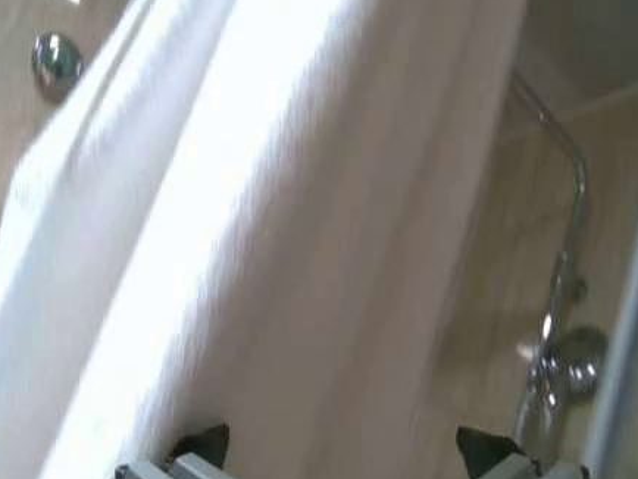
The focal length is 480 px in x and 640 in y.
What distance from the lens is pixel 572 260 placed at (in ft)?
2.86

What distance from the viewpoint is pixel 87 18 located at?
91.9cm

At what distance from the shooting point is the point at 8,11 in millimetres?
868

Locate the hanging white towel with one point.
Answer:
(227, 260)

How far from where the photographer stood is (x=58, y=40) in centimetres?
88.1
